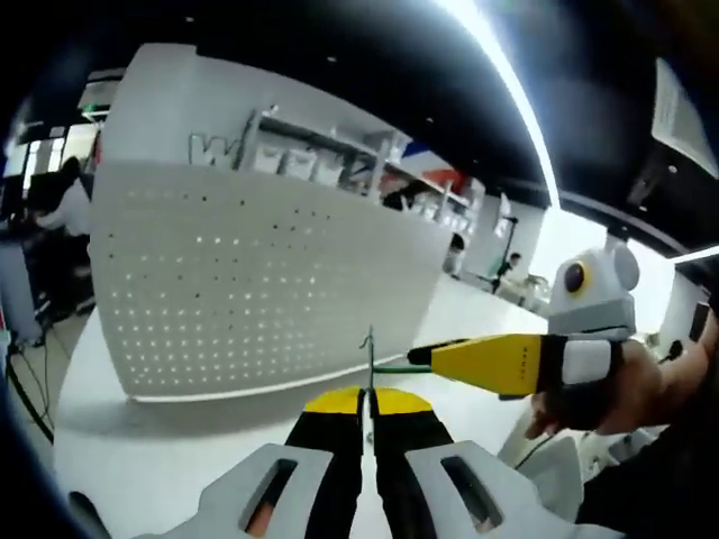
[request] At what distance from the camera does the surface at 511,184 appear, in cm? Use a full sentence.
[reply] The z-distance from the camera to the surface at 511,184 is 407.5 cm.
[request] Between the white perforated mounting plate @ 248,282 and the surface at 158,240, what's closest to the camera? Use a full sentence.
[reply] In the depth comparison of the white perforated mounting plate @ 248,282 and the surface at 158,240, the closer one is the surface at 158,240.
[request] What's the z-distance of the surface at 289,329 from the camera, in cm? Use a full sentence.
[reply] The estimated depth of the surface at 289,329 from the camera is 38.2 cm.
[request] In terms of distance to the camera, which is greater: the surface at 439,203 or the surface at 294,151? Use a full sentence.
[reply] Between the surface at 294,151 and the surface at 439,203, the one that lies farther from the camera is the surface at 439,203.
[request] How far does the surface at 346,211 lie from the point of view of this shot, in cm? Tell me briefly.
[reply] The surface at 346,211 is at a depth of 36.8 cm.
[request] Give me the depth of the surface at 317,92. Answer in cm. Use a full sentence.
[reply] Relative to the camera, the surface at 317,92 sits at a depth of 232.9 cm.
